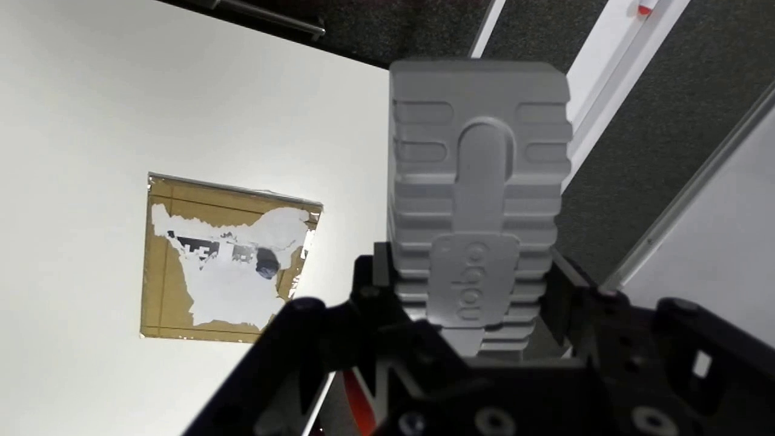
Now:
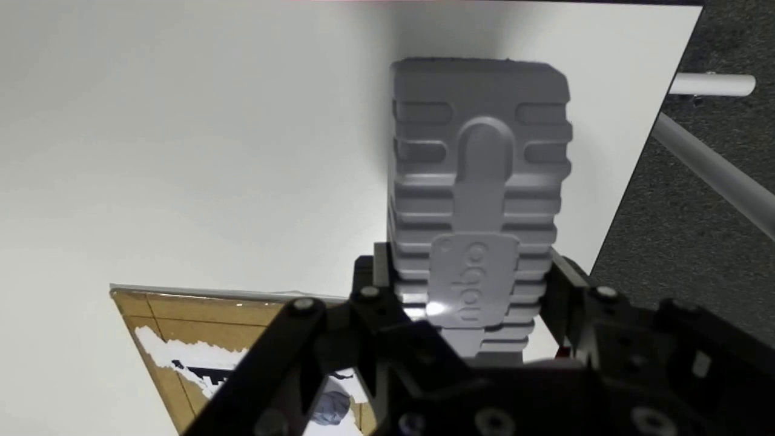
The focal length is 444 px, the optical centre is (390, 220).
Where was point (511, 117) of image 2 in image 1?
moved
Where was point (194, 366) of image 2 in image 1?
[182, 236]
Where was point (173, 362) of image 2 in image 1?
[168, 232]
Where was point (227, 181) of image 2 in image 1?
[253, 122]
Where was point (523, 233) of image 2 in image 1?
moved
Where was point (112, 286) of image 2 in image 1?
[150, 173]
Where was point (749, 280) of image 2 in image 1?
hidden
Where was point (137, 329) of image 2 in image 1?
[154, 205]
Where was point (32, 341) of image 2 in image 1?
[64, 208]
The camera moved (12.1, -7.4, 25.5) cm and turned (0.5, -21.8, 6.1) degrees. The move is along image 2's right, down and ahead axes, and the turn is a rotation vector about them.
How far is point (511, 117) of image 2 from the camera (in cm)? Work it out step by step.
Match in image 1: it moved, so can't triangulate
Estimated depth ≈ 13.1 cm
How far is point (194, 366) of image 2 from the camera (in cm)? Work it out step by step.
Match in image 1: (182, 236)
Lens distortion: small
Without the rotation = (182, 236) rotated by (-0.5, 21.8, -6.1) degrees = (367, 250)
Disparity in x = 367 - 194 = 173 px
Pixels from centre = 367 - 390 = -23 px
Depth = (focal length * move right - pixels from centre * move ahead) / disparity = (444 * 12.1 - (-23) * 25.5) / 173 = (5372.4 - (-586.5)) / 173 = 5958.9 / 173 = 34.4 cm
